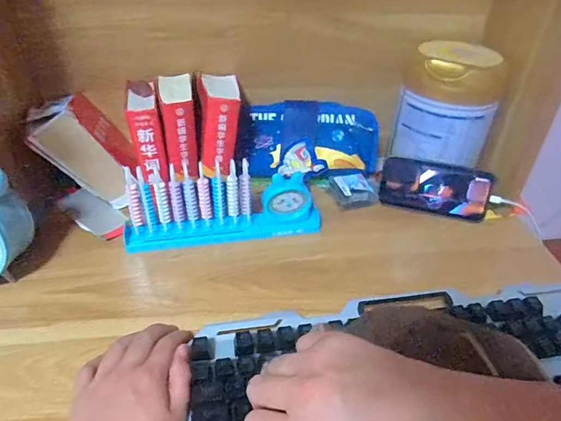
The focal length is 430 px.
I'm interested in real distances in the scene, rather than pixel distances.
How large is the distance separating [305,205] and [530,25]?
14.51 inches

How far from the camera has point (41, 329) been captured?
1.428 ft

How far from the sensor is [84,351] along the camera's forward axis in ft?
1.356

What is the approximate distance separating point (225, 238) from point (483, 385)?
363 millimetres

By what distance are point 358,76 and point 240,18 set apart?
0.636 feet

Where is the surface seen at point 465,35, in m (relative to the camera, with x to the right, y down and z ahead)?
(0.279, -0.263, 0.638)

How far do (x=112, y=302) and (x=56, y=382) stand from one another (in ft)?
0.324

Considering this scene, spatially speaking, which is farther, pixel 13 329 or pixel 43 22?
pixel 43 22

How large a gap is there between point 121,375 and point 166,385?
0.038 metres

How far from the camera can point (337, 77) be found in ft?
2.121

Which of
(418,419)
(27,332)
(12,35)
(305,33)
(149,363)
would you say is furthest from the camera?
(305,33)

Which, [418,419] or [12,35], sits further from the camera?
[12,35]

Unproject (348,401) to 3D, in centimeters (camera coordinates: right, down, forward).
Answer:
(4.1, 11.5, 25.7)

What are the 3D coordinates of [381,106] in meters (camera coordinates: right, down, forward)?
(0.158, -0.163, 0.664)

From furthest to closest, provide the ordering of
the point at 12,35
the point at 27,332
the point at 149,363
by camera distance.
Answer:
the point at 12,35 → the point at 27,332 → the point at 149,363

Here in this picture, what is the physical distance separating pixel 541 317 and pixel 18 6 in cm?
68.2

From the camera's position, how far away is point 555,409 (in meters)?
0.232

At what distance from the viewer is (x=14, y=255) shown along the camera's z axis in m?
0.470

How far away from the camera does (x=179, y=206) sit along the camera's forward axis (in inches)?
20.97

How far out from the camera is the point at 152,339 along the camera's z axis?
0.381 metres

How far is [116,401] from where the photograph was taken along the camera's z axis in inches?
13.02

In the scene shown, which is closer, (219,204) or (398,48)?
(219,204)

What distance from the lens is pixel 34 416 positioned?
0.367 meters
